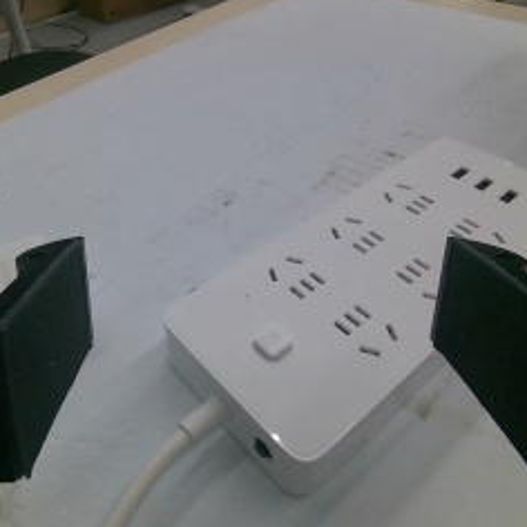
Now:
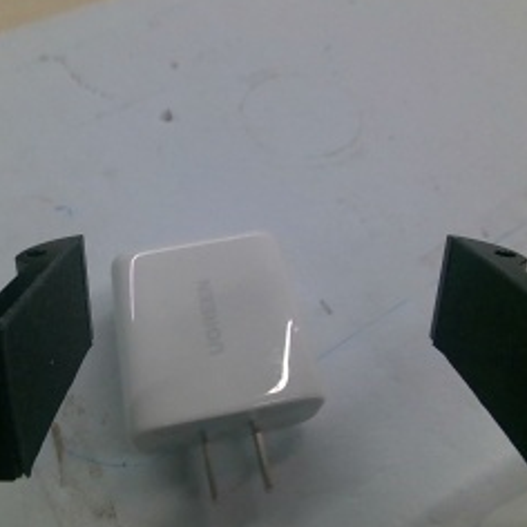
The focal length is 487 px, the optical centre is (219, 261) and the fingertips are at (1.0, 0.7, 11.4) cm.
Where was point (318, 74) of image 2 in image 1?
[90, 161]
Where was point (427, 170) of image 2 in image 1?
[154, 197]
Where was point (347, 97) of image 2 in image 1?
[108, 169]
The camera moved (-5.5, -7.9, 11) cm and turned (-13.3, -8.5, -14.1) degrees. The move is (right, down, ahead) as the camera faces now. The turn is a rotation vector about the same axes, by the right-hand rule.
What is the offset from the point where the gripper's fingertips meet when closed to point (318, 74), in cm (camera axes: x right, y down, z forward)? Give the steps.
In image 1: (90, 161)
Lens distortion: small
Without the rotation = (90, 161) rotated by (13.3, 8.5, 14.1) degrees = (201, 18)
Shift in x = 201 - 318 = -117 px
Pixels from centre = 201 - 219 = -18 px
Depth = (focal length · move right - pixels from centre · move ahead) / shift = (487 · (-5.5) - (-18) · 11) / (-117) = (-2678.5 - (-198)) / (-117) = -2480.5 / (-117) = 21.2 cm
Right of the camera = (x - centre x) · depth / focal length = (318 - 219) · 21.2 / 487 = 4.3 cm
Down from the camera = (y - centre y) · depth / focal length = (74 - 261) · 21.2 / 487 = -8.1 cm
Offset = (right, down, depth) - fingertips = (4.3, -8.1, 21.2) - (1.0, 0.7, 11.4) = (3.3, -8.8, 9.8) cm
Between the fingers? no
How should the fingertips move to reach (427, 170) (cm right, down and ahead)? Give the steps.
In image 1: (154, 197)
Lens distortion: small
Without the rotation = (154, 197) rotated by (13.3, 8.5, 14.1) degrees = (257, 72)
Shift in x = 257 - 427 = -170 px
Pixels from centre = 257 - 219 = 38 px
Depth = (focal length · move right - pixels from centre · move ahead) / shift = (487 · (-5.5) - 38 · 11) / (-170) = (-2678.5 - 418) / (-170) = -3096.5 / (-170) = 18.2 cm
Right of the camera = (x - centre x) · depth / focal length = (427 - 219) · 18.2 / 487 = 7.8 cm
Down from the camera = (y - centre y) · depth / focal length = (170 - 261) · 18.2 / 487 = -3.4 cm
Offset = (right, down, depth) - fingertips = (7.8, -3.4, 18.2) - (1.0, 0.7, 11.4) = (6.8, -4.1, 6.8) cm
Between the fingers? no
